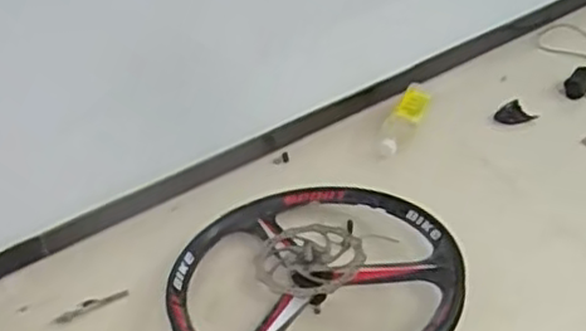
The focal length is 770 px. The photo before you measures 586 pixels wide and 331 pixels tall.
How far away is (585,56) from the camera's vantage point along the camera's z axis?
5.093 ft

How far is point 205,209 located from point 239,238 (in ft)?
0.263

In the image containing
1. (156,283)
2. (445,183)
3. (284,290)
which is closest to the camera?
(284,290)

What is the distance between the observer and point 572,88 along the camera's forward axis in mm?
1487

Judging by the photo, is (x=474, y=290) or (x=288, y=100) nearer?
(x=474, y=290)

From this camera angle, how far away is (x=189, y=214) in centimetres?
123.2

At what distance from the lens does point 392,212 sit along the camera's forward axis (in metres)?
1.214

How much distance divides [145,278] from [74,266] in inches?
4.53

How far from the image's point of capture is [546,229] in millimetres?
1233

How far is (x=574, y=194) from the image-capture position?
4.211 feet

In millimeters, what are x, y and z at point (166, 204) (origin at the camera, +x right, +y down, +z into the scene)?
(-208, 64, 1257)

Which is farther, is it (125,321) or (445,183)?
(445,183)

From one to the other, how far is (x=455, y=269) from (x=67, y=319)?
562 millimetres

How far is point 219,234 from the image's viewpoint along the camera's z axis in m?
1.202

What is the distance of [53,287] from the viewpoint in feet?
3.745

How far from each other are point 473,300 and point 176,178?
50.3cm

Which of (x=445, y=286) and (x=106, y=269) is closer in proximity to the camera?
(x=445, y=286)

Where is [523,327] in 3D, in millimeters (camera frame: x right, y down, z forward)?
(329, 232, 1117)

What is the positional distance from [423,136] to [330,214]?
0.248 m

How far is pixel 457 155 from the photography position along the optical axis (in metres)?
1.357

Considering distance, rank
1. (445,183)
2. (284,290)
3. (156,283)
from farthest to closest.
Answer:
(445,183) → (156,283) → (284,290)

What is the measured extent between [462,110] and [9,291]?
85.7 centimetres

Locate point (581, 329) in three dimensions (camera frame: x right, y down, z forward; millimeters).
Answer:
(403, 229, 1101)
